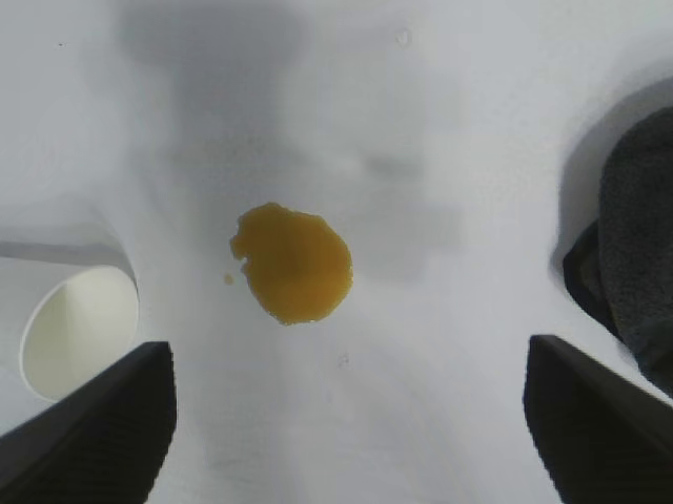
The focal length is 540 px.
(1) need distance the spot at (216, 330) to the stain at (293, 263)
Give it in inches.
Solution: approx 2.3 in
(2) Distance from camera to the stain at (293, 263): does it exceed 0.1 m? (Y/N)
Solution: Y
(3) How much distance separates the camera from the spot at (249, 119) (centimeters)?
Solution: 26.3 cm.
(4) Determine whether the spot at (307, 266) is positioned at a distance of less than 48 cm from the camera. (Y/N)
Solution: Y
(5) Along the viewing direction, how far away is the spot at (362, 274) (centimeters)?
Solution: Around 25.3 cm.
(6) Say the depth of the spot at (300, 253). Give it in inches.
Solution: That's 10.1 in.
